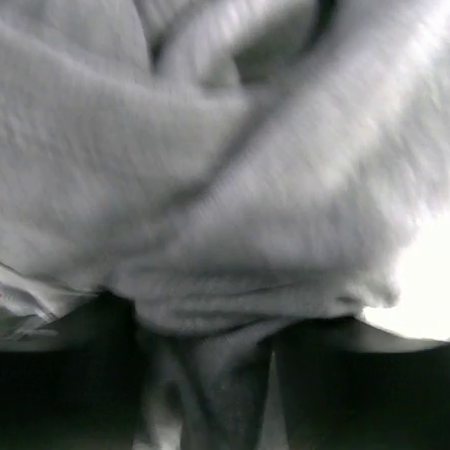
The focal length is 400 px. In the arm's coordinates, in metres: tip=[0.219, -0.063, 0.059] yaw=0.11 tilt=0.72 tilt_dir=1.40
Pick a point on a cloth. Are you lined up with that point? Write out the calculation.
Cloth: pixel (222, 144)
Spot straight below the gripper: (209, 259)
Offset right in the picture ≈ -0.014 m (as if seen from straight overhead; perspective puts the point's pixel right of the landing spot)
Offset up in the picture ≈ 0.045 m
Picture right, in the arm's axes = (cos(yaw), sin(yaw)) = (cos(0.11), sin(0.11)) = (0.994, 0.110)
Picture up, in the arm's axes = (-sin(yaw), cos(yaw)) = (-0.110, 0.994)
Move = offset right × picture right + offset up × picture up = -0.014 × (0.994, 0.110) + 0.045 × (-0.110, 0.994) = (-0.019, 0.043) m
Goal = tip + move = (0.219, -0.063) + (-0.019, 0.043) = (0.200, -0.020) m
Distance to move = √((-0.019)² + 0.043²) = 0.047 m
Lined up (within 0.02 m)? 0.047 ≥ 0.02, so no
